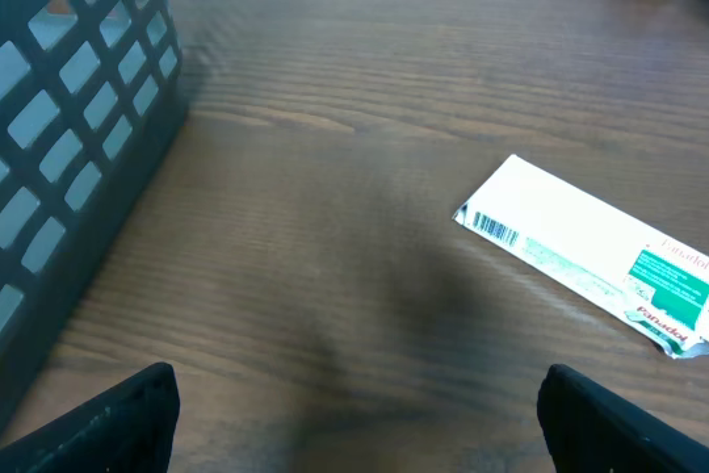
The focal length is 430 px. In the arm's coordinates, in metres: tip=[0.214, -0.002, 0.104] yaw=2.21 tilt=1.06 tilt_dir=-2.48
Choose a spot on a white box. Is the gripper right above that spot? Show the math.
White box: at (595, 268)
Spot straight below the gripper: (360, 456)
Gap right in the picture ≈ 0.116 m
Gap up in the picture ≈ 0.081 m
Picture right, in the arm's axes = (cos(yaw), sin(yaw)) = (cos(2.21), sin(2.21)) = (-0.597, 0.803)
Picture up, in the arm's axes = (-sin(yaw), cos(yaw)) = (-0.803, -0.597)
Move = gap right · picture right + gap up · picture up = 0.116 · (-0.597, 0.803) + 0.081 · (-0.803, -0.597) = (-0.134, 0.045) m
Target = tip + move = (0.214, -0.002) + (-0.134, 0.045) = (0.080, 0.043) m
Length of the move = √((-0.134)² + 0.045²) = 0.141 m
Lined up (within 0.02 m)? 0.141 ≥ 0.02, so no
